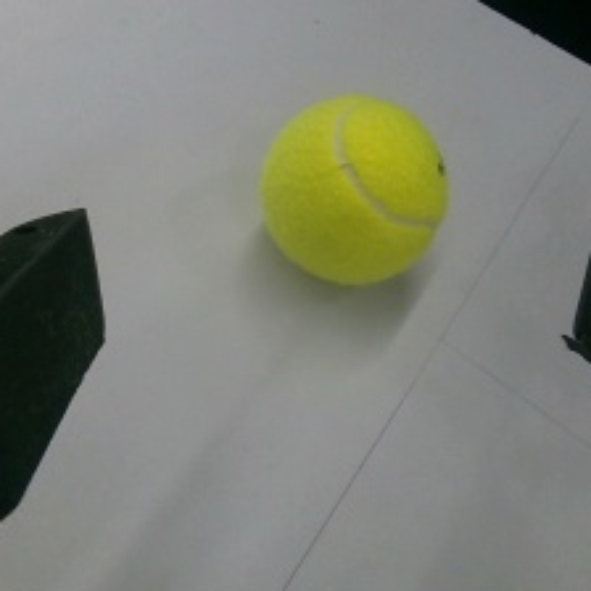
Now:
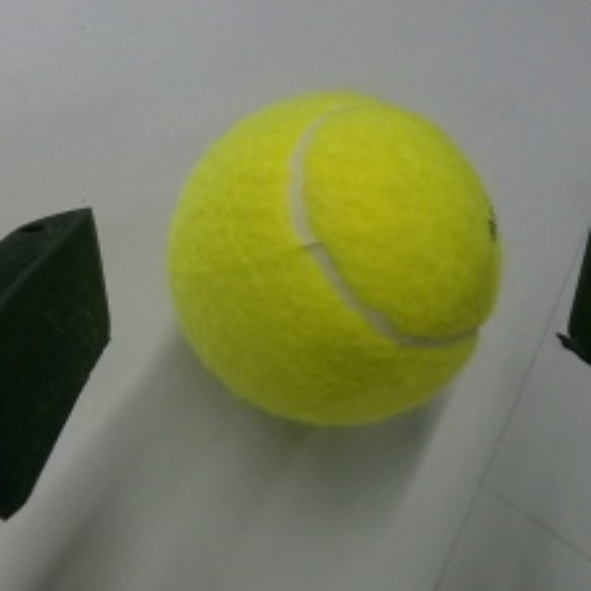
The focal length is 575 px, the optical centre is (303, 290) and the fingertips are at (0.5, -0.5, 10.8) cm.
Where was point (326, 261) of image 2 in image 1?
[351, 173]
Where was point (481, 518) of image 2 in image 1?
[440, 358]
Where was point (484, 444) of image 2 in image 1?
[444, 319]
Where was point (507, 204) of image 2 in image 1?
[469, 183]
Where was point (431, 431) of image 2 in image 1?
[411, 306]
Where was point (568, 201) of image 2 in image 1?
[512, 183]
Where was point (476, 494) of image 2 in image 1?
[436, 345]
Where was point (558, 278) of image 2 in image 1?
[500, 227]
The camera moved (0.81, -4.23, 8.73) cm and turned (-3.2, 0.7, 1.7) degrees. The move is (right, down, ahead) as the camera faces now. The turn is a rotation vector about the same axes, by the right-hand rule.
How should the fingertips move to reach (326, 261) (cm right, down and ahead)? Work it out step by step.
Match in image 1: (351, 173)
Lens distortion: small
Corrected for the turn = (351, 173) rotated by (3.2, -0.7, -1.7) degrees = (341, 138)
Shift in y = 138 - 261 = -123 px
Pixels from centre = 138 - 290 = -152 px
Depth = (focal length * move down - pixels from centre * move ahead) / shift = (575 * (-4.23) - (-152) * 8.73) / (-123) = (-2432.25 - (-1326.96)) / (-123) = -1105.29 / (-123) = 9.0 cm
Right of the camera = (x - centre x) * depth / focal length = (326 - 303) * 9.0 / 575 = 0.4 cm
Down from the camera = (y - centre y) * depth / focal length = (261 - 290) * 9.0 / 575 = -0.5 cm
From the fingertips = (right, down, depth) - fingertips = (0.4, -0.5, 9.0) - (0.5, -0.5, 10.8) = (-0.1, 0.0, -1.8) cm
Would the fingertips close on that exact spot? yes
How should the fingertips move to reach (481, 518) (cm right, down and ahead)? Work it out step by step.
Match in image 1: (440, 358)
Lens distortion: small
Corrected for the turn = (440, 358) rotated by (3.2, -0.7, -1.7) degrees = (433, 322)
Shift in y = 322 - 518 = -196 px
Pixels from centre = 322 - 290 = 32 px
Depth = (focal length * move down - pixels from centre * move ahead) / shift = (575 * (-4.23) - 32 * 8.73) / (-196) = (-2432.25 - 279.36) / (-196) = -2711.61 / (-196) = 13.8 cm
Right of the camera = (x - centre x) * depth / focal length = (481 - 303) * 13.8 / 575 = 4.3 cm
Down from the camera = (y - centre y) * depth / focal length = (518 - 290) * 13.8 / 575 = 5.5 cm
From the fingertips = (right, down, depth) - fingertips = (4.3, 5.5, 13.8) - (0.5, -0.5, 10.8) = (3.8, 6.0, 3.0) cm
Would the fingertips close on that exact spot? no
